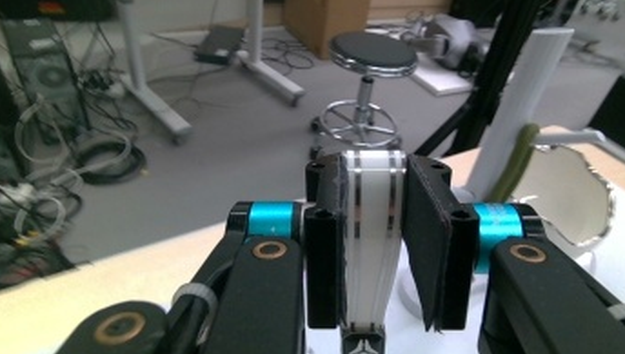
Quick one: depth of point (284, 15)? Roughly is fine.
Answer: It's roughly 2.6 metres from the lens.
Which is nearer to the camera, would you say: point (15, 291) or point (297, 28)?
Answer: Point (15, 291), I think.
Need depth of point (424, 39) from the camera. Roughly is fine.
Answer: I'd estimate 2.3 metres.
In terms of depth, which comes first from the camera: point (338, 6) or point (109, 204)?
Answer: The nearer one is point (109, 204).
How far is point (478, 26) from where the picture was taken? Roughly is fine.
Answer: That's 3.2 metres.
